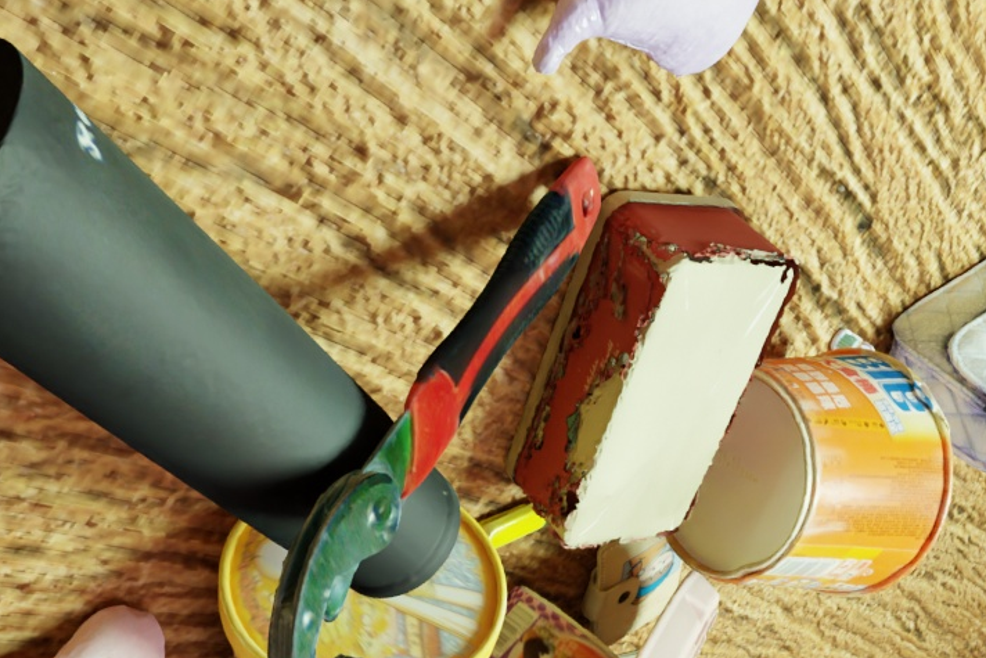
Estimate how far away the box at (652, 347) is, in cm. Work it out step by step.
Edges: (724, 202), (562, 545)
True size: about 18.3 cm
Size in pixels = sqrt((724 - 562)^2 + (545 - 202)^2) = 379 px
Focal length: about 1270 px
Distance from the camera = focal length * true size / size in pixels = 1270 * 18.3 / 379 = 61.3 cm
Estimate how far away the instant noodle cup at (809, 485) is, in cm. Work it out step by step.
Edges: (669, 534), (937, 534)
True size: about 15.3 cm
Size in pixels = 937 - 669 = 268 px
Distance from the camera = focal length * true size / size in pixels = 1270 * 15.3 / 268 = 72.5 cm
